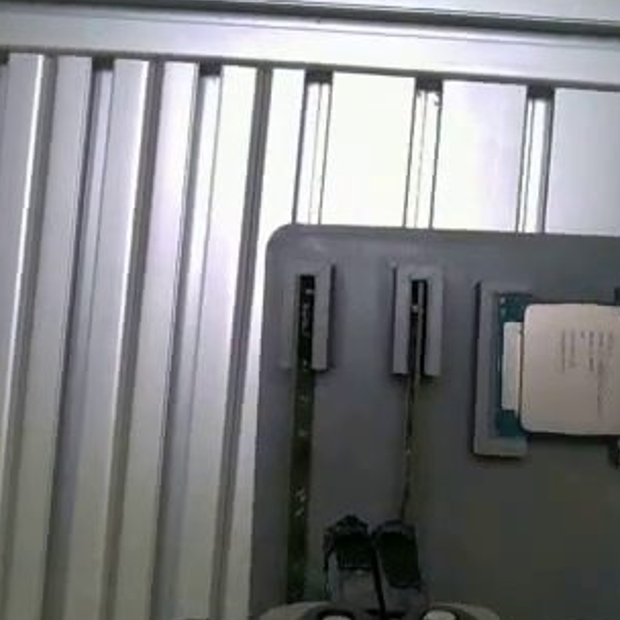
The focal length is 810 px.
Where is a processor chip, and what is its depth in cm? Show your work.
Pixel: (582, 386)
Endpoints: (583, 304), (583, 435)
Span in pixels = 435 - 304 = 131 px
Physical span ≈ 4.2 cm
Depth = focal length × physical span / span in pixels = 810 × 4.2 / 131 = 26.0 cm
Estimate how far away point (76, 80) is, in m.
0.296
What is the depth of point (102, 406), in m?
0.289
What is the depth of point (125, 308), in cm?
29.0
